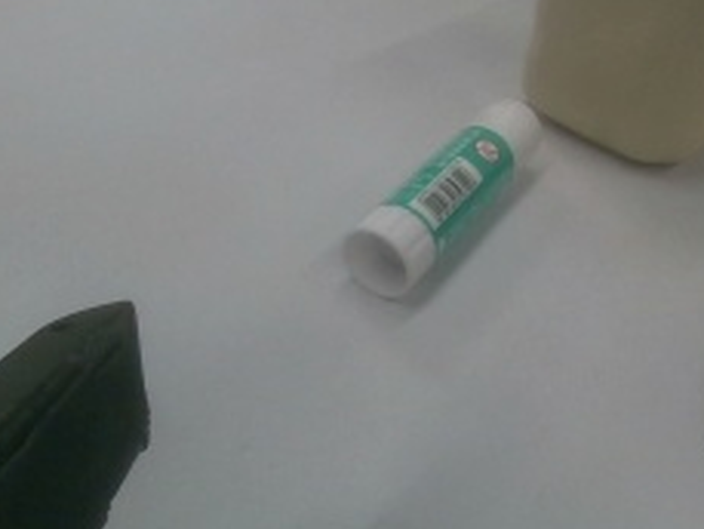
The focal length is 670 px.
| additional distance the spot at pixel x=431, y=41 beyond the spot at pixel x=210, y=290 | 13.7 centimeters |
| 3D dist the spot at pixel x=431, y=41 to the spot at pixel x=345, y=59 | 5.0 centimeters |
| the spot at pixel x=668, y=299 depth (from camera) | 21.0 centimeters |
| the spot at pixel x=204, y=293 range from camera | 20.6 centimeters |
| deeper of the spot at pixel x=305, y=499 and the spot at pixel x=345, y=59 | the spot at pixel x=345, y=59 |
